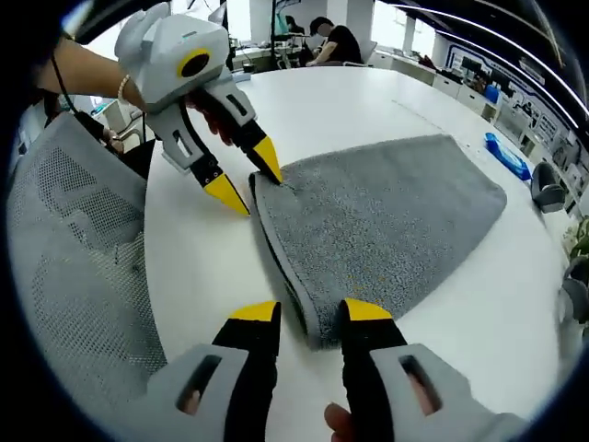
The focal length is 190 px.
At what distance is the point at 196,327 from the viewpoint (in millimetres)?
115

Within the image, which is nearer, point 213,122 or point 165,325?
point 165,325

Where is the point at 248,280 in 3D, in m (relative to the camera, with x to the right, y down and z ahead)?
(-0.044, 0.051, 0.142)

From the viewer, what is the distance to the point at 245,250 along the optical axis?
0.16m

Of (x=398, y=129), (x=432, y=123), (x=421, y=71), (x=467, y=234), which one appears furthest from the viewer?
(x=421, y=71)

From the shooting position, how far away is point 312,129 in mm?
279

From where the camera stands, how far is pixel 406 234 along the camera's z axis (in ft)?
0.50

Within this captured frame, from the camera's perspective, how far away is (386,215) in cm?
16.6

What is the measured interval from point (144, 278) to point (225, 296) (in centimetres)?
10.1

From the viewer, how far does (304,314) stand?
0.372ft

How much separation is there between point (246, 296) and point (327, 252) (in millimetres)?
70

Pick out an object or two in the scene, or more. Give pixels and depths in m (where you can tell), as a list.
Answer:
- mesh chair [78,267]
- grey towel [386,221]: 0.161 m
- white table [359,101]: 0.373 m

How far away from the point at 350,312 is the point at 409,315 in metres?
0.07

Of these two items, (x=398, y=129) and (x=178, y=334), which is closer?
(x=178, y=334)

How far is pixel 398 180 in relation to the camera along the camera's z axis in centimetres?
19.2

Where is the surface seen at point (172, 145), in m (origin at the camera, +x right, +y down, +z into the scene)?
(-0.107, -0.057, 0.124)

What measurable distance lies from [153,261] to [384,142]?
305mm

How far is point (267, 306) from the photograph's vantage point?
9.7 centimetres
